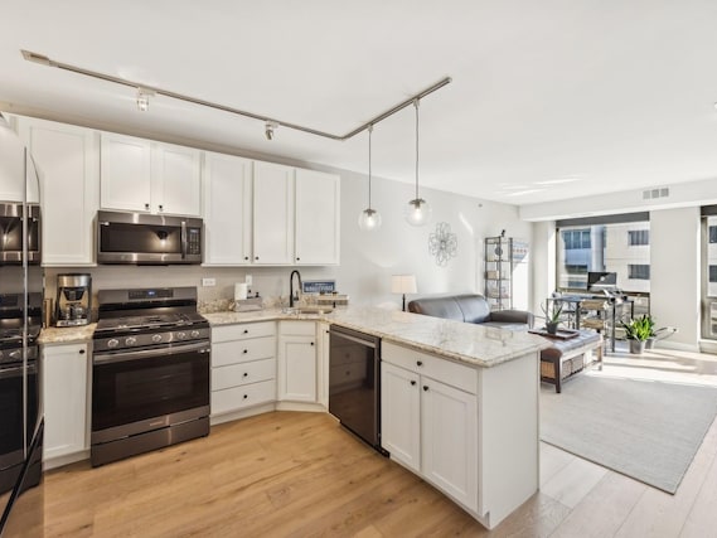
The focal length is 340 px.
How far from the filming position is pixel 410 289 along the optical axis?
461 centimetres

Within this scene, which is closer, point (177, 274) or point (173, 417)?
point (173, 417)

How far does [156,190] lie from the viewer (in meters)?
2.86

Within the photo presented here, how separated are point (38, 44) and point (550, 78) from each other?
312cm

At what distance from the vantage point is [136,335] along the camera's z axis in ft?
8.12

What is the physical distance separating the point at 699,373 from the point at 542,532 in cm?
431

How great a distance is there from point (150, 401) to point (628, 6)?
12.3ft

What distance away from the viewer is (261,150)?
12.0 ft

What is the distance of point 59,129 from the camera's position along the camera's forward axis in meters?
2.45

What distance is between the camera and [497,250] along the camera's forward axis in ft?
21.0

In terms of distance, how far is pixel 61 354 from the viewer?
2254 millimetres

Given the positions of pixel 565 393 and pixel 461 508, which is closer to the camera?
pixel 461 508

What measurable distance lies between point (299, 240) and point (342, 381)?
158cm

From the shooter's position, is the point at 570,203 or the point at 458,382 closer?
the point at 458,382

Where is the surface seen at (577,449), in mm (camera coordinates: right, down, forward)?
(1691, 1397, 2733)

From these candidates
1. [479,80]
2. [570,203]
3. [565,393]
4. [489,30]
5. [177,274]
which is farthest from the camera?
[570,203]

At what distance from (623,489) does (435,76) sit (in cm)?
292

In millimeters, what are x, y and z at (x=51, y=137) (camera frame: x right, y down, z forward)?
(-2292, -976, 2418)

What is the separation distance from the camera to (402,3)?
1.62 m

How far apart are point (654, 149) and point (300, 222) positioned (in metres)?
3.80

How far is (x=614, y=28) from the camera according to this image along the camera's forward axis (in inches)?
72.7

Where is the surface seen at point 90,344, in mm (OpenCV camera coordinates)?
(-1939, 545, 2357)

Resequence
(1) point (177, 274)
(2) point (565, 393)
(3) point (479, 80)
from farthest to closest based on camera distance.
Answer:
(2) point (565, 393), (1) point (177, 274), (3) point (479, 80)
